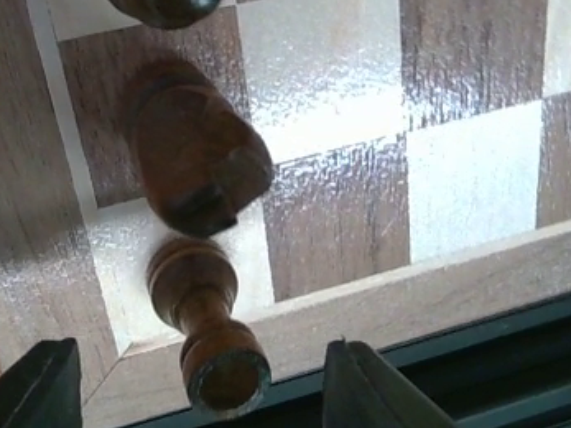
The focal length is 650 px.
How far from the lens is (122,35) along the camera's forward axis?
0.325 ft

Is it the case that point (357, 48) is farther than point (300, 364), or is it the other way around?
point (300, 364)

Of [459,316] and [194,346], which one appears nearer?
[194,346]

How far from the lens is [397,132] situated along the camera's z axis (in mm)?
125

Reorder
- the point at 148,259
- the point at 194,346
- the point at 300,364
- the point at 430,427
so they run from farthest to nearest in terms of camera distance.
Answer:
the point at 300,364
the point at 148,259
the point at 194,346
the point at 430,427

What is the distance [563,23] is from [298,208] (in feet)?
0.202

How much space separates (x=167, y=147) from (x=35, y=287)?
0.051 meters

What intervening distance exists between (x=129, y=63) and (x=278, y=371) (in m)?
0.076

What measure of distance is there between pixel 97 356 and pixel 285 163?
0.053 meters

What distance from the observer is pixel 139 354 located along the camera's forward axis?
129 mm

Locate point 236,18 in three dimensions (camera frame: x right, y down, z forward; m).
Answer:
(-0.008, -0.032, 0.105)

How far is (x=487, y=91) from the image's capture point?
12.8 cm

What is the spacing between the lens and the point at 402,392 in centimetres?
7.8

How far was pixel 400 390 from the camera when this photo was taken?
7.8 centimetres

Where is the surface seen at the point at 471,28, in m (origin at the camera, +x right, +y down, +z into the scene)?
(0.034, -0.034, 0.121)

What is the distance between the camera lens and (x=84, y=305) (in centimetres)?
12.0

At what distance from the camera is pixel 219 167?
0.076 meters

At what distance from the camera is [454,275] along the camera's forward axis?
148 millimetres

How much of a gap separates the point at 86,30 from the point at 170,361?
69mm

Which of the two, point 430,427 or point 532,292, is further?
point 532,292

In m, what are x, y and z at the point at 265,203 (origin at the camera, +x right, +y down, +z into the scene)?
(-0.004, -0.002, 0.123)

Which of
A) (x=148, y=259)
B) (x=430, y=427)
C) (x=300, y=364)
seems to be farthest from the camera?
(x=300, y=364)
